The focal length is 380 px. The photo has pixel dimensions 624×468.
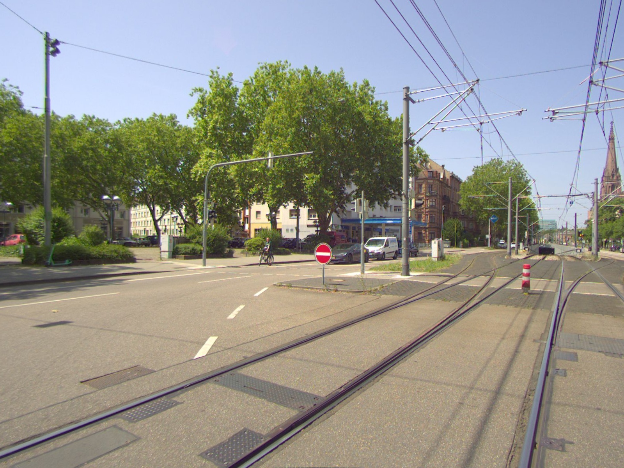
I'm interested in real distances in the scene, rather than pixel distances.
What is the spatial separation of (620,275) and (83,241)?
26347mm

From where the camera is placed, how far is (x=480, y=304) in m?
8.40

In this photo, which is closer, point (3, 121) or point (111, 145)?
point (3, 121)

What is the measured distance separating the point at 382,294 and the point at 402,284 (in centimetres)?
212

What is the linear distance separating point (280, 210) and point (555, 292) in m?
62.3

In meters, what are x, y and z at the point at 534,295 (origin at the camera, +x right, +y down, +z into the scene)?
(5.87, 1.54, 10.00)

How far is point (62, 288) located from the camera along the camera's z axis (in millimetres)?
11371

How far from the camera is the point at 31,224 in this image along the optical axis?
25734mm

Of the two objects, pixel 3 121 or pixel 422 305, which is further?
pixel 3 121

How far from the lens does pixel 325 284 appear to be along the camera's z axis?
11567mm

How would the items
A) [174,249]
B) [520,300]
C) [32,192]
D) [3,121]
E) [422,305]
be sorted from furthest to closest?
[3,121], [32,192], [174,249], [520,300], [422,305]

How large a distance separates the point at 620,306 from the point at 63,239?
2644cm

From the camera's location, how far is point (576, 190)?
152 ft

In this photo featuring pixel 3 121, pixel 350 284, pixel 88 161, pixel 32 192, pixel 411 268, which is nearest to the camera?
pixel 350 284

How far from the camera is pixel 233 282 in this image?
491 inches

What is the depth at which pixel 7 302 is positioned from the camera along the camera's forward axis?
8.82 m

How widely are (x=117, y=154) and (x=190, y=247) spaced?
30.8 meters

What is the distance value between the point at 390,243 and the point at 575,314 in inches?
1013

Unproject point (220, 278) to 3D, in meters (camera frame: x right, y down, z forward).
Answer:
(-3.24, 1.50, 13.65)

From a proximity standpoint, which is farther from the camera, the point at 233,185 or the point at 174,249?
the point at 233,185

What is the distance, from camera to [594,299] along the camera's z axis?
30.2ft

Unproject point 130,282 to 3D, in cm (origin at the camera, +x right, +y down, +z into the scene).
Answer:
(-592, 152, 1262)

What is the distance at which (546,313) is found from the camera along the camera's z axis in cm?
751
